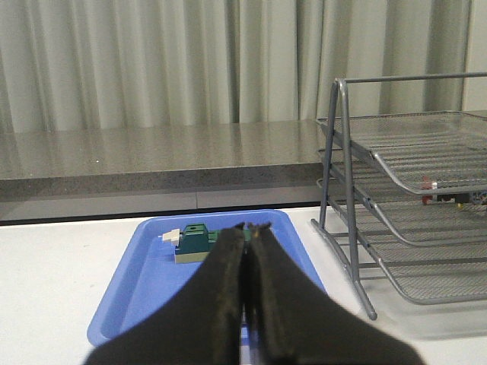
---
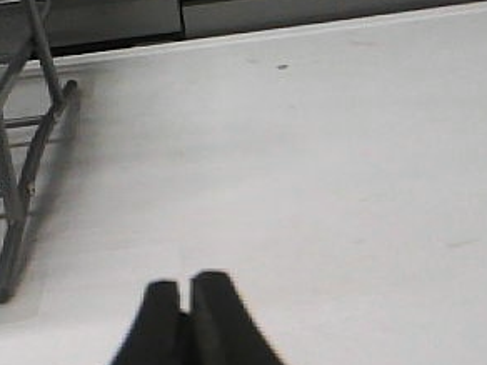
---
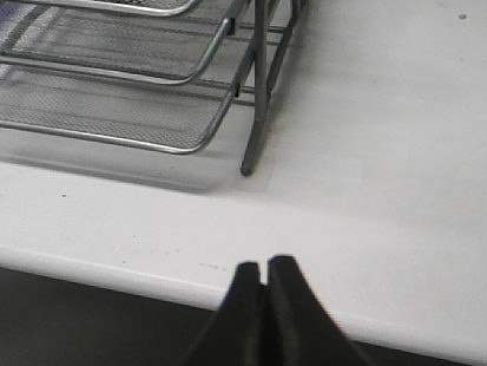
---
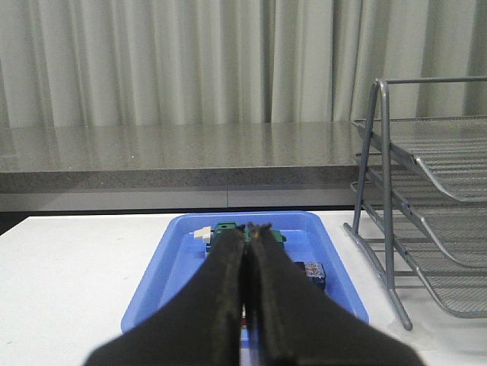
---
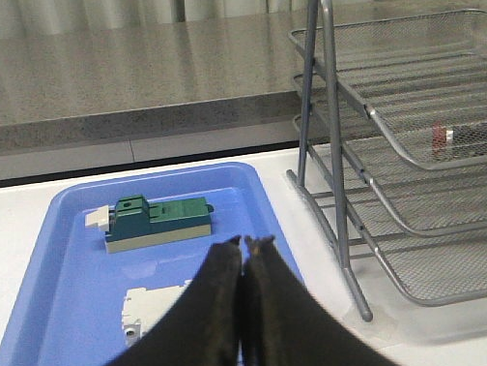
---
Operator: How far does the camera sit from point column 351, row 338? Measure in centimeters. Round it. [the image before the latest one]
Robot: around 6 centimetres
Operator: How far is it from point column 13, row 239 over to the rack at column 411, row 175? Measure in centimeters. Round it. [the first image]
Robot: around 68 centimetres
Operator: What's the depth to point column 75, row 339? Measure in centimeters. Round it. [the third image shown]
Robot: around 128 centimetres
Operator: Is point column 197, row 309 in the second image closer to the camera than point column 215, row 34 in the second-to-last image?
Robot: yes
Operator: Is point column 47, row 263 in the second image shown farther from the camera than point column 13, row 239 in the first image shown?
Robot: no
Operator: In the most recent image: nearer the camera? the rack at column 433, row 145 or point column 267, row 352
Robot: point column 267, row 352
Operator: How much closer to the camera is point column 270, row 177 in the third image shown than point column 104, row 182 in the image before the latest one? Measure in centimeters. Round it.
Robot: 29 centimetres
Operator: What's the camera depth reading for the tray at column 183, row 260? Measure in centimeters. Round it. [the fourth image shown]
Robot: around 58 centimetres
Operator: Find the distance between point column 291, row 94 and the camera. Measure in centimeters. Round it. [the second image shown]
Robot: around 63 centimetres
